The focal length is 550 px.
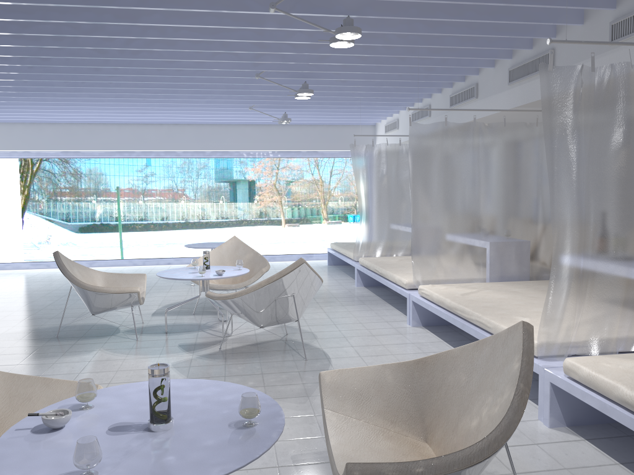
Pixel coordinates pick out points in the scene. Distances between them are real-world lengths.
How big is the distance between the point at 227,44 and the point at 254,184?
268 inches

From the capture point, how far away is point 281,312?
418 cm

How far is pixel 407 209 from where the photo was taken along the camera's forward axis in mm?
7264

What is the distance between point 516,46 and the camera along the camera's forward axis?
15.6 feet

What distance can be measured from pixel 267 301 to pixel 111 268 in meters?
6.11

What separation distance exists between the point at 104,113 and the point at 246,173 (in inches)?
144

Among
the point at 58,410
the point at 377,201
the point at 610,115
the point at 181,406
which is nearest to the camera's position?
the point at 58,410

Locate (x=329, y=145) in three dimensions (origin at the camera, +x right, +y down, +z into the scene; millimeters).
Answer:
(217, -1652, 9868)

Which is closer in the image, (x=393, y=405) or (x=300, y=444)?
(x=393, y=405)

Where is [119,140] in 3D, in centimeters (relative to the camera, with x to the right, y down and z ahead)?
(-335, -165, 931)

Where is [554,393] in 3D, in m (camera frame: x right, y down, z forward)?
(1.22, 0.80, 2.83)

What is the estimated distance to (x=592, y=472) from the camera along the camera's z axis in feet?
7.82

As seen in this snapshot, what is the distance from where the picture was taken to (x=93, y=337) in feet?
15.7

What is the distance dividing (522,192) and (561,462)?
314 cm

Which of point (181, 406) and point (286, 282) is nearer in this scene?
point (181, 406)

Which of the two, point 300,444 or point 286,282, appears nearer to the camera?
point 300,444

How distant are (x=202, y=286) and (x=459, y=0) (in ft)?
10.2

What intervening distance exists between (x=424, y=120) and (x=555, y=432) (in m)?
5.34

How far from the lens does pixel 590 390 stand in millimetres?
2538

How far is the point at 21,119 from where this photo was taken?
870cm

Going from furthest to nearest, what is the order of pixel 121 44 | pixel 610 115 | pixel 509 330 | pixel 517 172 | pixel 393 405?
pixel 517 172 → pixel 121 44 → pixel 610 115 → pixel 393 405 → pixel 509 330

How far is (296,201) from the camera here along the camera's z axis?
1164 centimetres

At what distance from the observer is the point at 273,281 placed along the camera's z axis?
13.0ft
